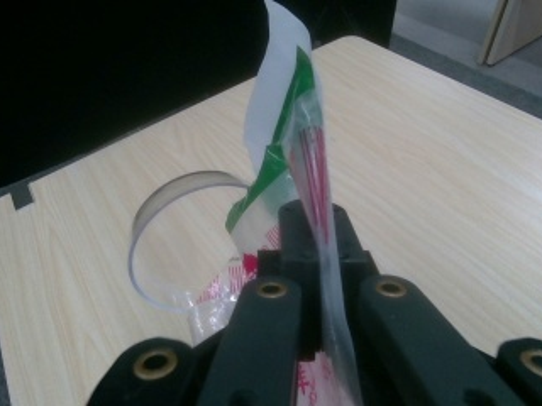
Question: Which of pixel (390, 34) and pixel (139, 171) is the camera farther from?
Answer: Of pixel (390, 34) and pixel (139, 171), the more remote from the camera is pixel (390, 34).

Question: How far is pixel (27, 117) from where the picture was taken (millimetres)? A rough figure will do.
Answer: The distance from the camera to pixel (27, 117) is 1058 millimeters.

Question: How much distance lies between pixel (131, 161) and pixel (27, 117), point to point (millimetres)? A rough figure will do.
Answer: The vector from pixel (131, 161) to pixel (27, 117) has a length of 825 millimeters.

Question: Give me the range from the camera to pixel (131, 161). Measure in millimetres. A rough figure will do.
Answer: Seen from the camera, pixel (131, 161) lies at a depth of 454 millimeters.

